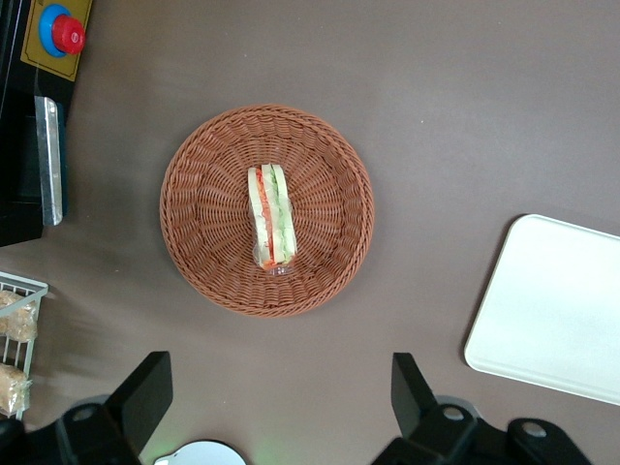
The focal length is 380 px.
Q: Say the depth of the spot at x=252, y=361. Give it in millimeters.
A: 615 millimeters
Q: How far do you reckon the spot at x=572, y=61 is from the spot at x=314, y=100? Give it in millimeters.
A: 363 millimeters
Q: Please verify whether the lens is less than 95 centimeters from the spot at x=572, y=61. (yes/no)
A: yes
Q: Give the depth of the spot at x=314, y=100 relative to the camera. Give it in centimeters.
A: 53.3 centimeters
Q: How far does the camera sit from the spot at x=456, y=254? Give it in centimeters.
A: 57.6 centimeters
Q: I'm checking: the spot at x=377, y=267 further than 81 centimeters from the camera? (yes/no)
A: no
